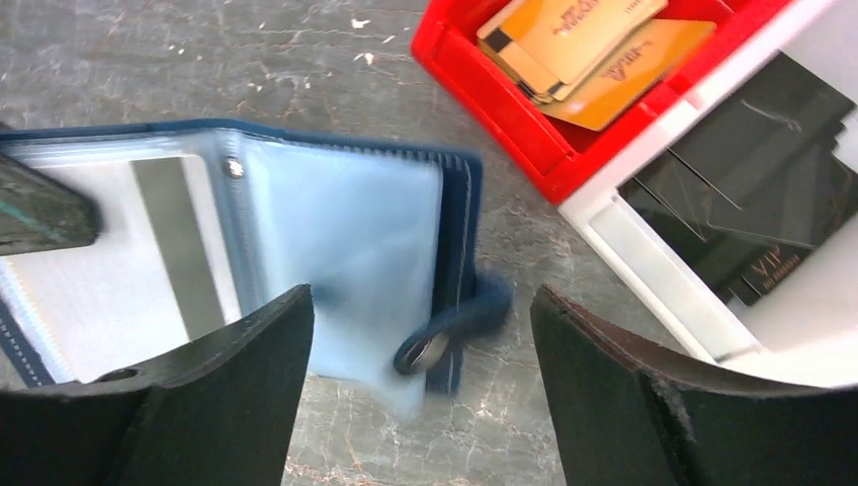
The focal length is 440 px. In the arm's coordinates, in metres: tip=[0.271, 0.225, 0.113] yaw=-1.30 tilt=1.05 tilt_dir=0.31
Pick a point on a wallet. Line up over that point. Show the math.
Wallet: at (234, 210)
Going straight down, the gripper lands at: (422, 293)
Offset right in the image ≈ -0.057 m
Offset up in the image ≈ 0.024 m
Image right, in the arm's axes = (cos(yaw), sin(yaw)) = (cos(-1.30), sin(-1.30)) = (0.267, -0.964)
Image up, in the arm's axes = (-sin(yaw), cos(yaw)) = (0.964, 0.267)
Move = offset right · image right + offset up · image up = -0.057 · (0.267, -0.964) + 0.024 · (0.964, 0.267) = (0.008, 0.061) m
Target = tip + move = (0.271, 0.225) + (0.008, 0.061) = (0.279, 0.286) m
Length of the move = √(0.008² + 0.061²) = 0.062 m
Lined up before moving (within 0.02 m)? 0.062 ≥ 0.02, so no
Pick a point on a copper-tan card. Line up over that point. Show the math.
Copper-tan card: at (567, 30)
Going straight down, the gripper lands at: (422, 293)
Offset right in the image ≈ 0.076 m
Offset up in the image ≈ 0.152 m
Image right, in the arm's axes = (cos(yaw), sin(yaw)) = (cos(-1.30), sin(-1.30)) = (0.267, -0.964)
Image up, in the arm's axes = (-sin(yaw), cos(yaw)) = (0.964, 0.267)
Move = offset right · image right + offset up · image up = 0.076 · (0.267, -0.964) + 0.152 · (0.964, 0.267) = (0.167, -0.033) m
Target = tip + move = (0.271, 0.225) + (0.167, -0.033) = (0.438, 0.192) m
Length of the move = √(0.167² + (-0.033)²) = 0.170 m
Lined up before moving (within 0.02 m)? 0.170 ≥ 0.02, so no
